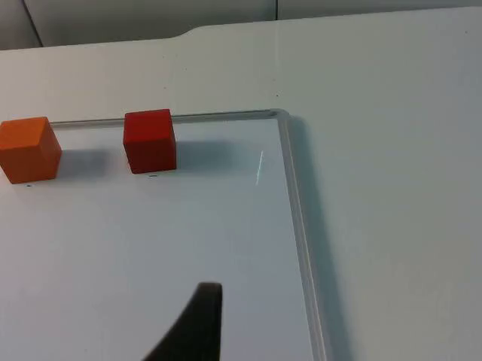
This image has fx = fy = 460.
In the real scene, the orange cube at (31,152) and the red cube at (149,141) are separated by 125 mm, point to point.
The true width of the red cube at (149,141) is 52 mm.
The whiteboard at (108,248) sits 451 mm from the camera.
